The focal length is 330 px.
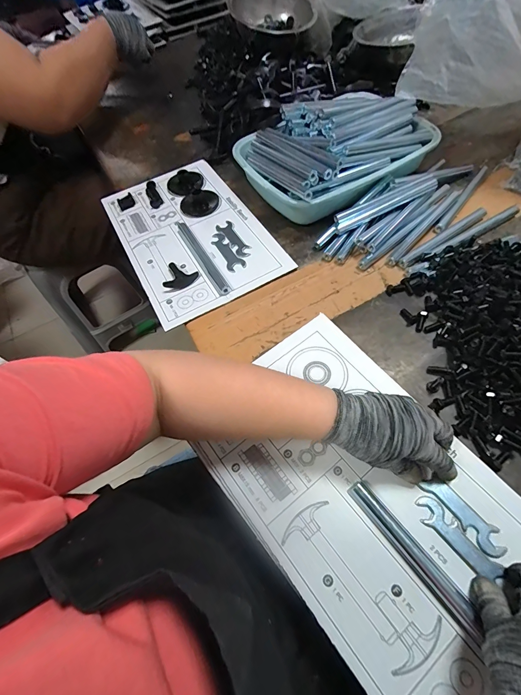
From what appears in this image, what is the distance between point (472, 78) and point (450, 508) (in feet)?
2.080

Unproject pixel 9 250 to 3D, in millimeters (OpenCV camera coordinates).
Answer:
(-626, -242, 816)

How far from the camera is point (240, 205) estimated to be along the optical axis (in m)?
0.596

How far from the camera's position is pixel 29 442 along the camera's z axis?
7.10 inches

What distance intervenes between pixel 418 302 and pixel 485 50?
14.98 inches

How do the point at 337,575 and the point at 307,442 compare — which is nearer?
the point at 337,575

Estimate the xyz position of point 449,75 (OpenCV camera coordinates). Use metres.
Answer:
(0.303, -0.435, 0.523)

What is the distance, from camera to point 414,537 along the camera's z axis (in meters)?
0.313

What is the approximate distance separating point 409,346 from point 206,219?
40.3cm

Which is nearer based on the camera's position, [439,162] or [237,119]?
[439,162]

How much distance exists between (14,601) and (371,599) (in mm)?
280

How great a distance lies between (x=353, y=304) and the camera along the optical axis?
46.8 centimetres

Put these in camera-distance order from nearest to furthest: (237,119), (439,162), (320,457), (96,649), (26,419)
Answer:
(96,649) → (26,419) → (320,457) → (439,162) → (237,119)

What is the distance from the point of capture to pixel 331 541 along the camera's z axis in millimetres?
315

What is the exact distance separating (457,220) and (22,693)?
0.661 metres

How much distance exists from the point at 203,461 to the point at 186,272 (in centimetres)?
30.0

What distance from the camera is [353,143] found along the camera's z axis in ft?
1.706

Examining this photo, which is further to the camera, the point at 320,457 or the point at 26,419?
the point at 320,457

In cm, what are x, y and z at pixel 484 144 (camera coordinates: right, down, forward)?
(43.2, -39.1, 63.1)

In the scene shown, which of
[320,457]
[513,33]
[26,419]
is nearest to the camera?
[26,419]

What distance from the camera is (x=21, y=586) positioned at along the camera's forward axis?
0.471 ft

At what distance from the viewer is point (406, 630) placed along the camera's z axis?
0.917 feet

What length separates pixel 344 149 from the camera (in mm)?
513
